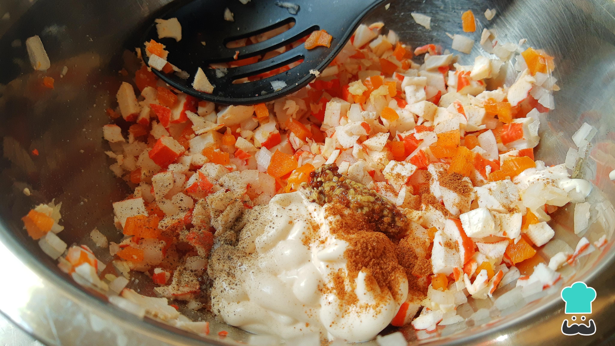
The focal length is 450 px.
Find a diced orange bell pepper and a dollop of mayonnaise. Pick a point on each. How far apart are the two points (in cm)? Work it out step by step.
Diced orange bell pepper: pixel (511, 168), depth ≈ 17.1 cm
Dollop of mayonnaise: pixel (296, 276), depth ≈ 14.4 cm
Offset across the image ≈ 8.9 cm
Depth offset = 17.1 - 14.4 = 2.7 cm
Straight-line distance = √(offset across the image² + depth offset²) = √(8.9² + 2.7²) = 9.3 cm
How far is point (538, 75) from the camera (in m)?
0.186
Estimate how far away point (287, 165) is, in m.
0.183
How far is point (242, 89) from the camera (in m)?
0.188
